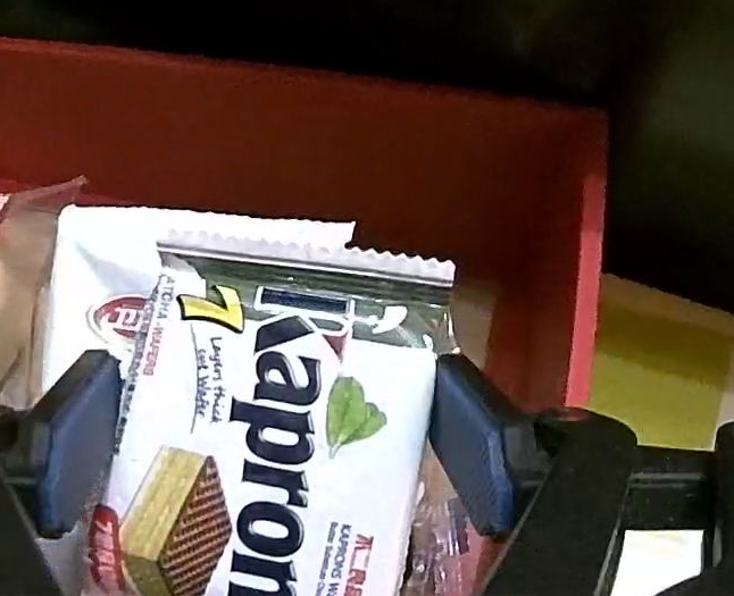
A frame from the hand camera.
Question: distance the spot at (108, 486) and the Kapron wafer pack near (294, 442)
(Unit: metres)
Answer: 0.031

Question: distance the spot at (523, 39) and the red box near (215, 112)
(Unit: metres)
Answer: 0.091

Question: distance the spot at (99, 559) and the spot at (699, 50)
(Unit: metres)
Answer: 0.157

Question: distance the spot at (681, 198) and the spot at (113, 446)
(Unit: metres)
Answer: 0.162

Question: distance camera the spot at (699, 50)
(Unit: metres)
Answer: 0.173

